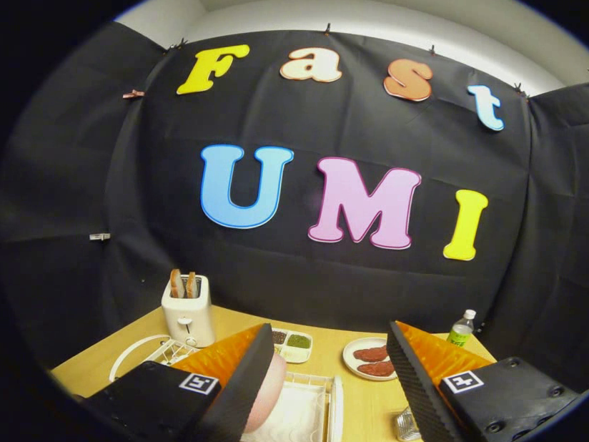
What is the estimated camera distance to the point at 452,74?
643 mm

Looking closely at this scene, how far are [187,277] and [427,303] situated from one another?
0.861m

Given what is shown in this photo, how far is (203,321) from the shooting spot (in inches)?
20.09

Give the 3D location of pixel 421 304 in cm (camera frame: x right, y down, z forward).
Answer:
(47.2, 36.5, 74.2)

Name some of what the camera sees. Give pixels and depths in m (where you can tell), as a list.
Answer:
- white toaster (188,317): 0.489 m
- white dish rack (304,426)
- water bottle (461,328)
- wooden table (364,437)
- pink plate (269,394)
- white wire holder (161,355)

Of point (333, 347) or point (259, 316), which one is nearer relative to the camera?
point (333, 347)

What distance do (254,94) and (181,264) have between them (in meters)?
0.782

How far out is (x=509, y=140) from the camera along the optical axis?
2.091 ft

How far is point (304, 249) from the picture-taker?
77.1cm

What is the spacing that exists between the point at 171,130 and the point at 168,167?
0.175 metres

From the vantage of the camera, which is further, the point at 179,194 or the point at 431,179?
the point at 179,194

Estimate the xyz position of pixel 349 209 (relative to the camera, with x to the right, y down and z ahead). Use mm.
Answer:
(177, -42, 749)

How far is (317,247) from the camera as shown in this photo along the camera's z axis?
766 millimetres

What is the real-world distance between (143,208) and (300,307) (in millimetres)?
774

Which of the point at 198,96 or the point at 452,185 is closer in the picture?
the point at 452,185

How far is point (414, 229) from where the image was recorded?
73.3 centimetres

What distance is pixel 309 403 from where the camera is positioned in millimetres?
346

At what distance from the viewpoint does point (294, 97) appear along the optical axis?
28.90 inches
